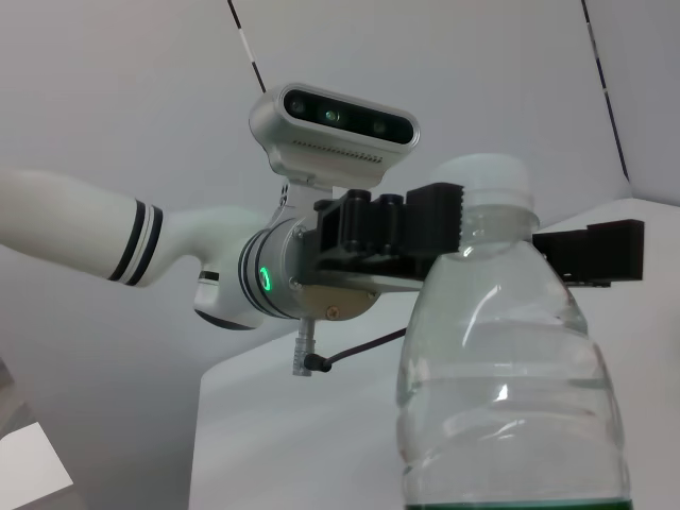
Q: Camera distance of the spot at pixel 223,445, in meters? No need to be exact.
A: It's roughly 0.60 meters from the lens.
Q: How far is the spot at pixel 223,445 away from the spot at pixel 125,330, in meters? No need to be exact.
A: 0.25 meters or so.
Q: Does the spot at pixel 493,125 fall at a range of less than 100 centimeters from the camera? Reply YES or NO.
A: YES
